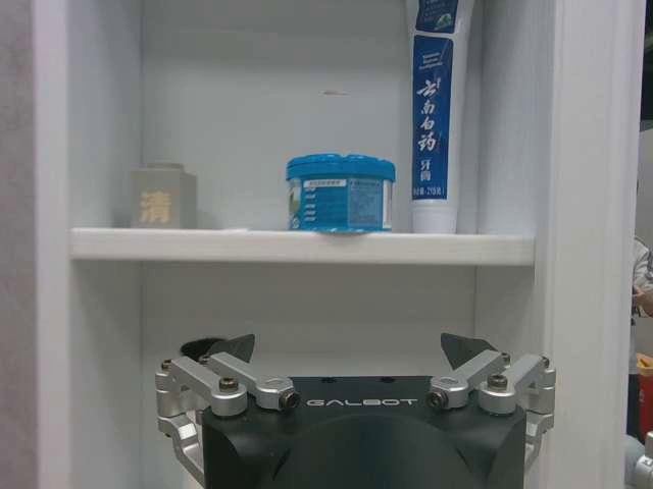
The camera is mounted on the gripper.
delta depth the spot at pixel x=470, y=72 vs the spot at pixel x=593, y=436? -> 0.071 m
delta depth the spot at pixel x=346, y=105 vs the spot at pixel x=67, y=464? -> 0.087 m
Given 0.17 m, is the spot at pixel x=420, y=51 nearer the camera than that? -> no
depth from camera for the spot at pixel x=586, y=364 -> 0.215 m
How far from the spot at pixel x=470, y=72 is the spot at pixel x=67, y=464? -> 0.353 m
Kindly provide the distance between the spot at pixel x=420, y=51 and the spot at pixel x=620, y=200. -> 0.164 m
How far off is the spot at pixel x=620, y=200 from whoever took this picture? -> 0.211 m
How far is it from the spot at pixel x=346, y=105 over to the spot at pixel x=586, y=364? -> 0.229 m
